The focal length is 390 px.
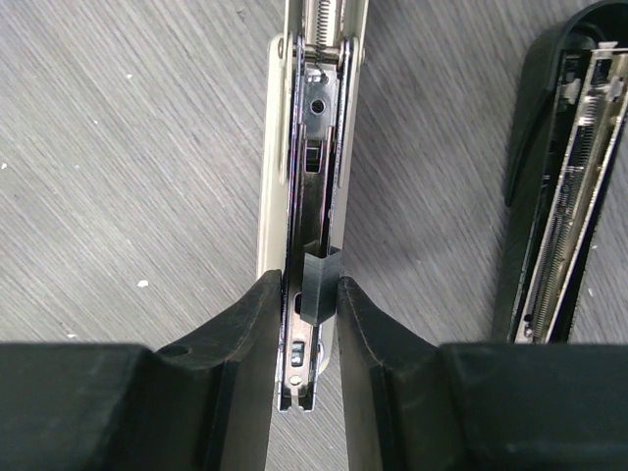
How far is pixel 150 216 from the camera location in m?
0.175

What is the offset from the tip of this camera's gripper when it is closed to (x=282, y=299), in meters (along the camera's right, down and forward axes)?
(-0.009, 0.005, -0.012)

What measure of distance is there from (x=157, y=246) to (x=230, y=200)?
0.148 feet

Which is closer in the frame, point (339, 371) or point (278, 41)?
point (278, 41)

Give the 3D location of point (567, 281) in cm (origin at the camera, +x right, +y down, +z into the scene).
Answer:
(9.0, 1.6, 13.6)

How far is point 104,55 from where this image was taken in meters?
0.148

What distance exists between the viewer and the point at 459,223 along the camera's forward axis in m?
0.159

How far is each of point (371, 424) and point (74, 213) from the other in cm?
17.5

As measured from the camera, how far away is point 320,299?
0.431 feet

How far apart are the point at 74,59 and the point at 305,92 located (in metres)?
0.102

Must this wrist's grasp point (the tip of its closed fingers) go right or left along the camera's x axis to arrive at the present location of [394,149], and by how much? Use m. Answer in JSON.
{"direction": "right", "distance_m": 0.034}

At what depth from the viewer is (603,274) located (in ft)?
0.526

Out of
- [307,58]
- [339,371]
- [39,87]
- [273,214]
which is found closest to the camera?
[307,58]

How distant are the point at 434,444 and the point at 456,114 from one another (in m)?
0.128

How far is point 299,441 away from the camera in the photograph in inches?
8.83

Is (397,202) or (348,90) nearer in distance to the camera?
(348,90)

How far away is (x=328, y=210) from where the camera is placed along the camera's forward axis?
4.94 inches

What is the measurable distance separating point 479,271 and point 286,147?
102 millimetres

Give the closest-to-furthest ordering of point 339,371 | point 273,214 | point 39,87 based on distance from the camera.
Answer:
point 273,214, point 39,87, point 339,371

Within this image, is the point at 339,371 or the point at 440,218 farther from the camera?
the point at 339,371

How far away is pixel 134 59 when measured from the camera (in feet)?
0.484

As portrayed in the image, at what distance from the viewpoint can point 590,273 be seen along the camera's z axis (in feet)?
0.528

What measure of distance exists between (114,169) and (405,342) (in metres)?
0.147

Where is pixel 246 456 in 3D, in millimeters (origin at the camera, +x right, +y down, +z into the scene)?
(-14, 46, 79)

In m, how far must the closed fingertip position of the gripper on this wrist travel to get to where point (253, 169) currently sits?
0.052

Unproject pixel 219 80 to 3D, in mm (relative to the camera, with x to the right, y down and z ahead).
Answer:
(-37, -59, 147)

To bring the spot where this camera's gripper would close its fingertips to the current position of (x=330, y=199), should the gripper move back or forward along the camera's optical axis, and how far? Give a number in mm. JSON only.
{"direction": "back", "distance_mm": 25}
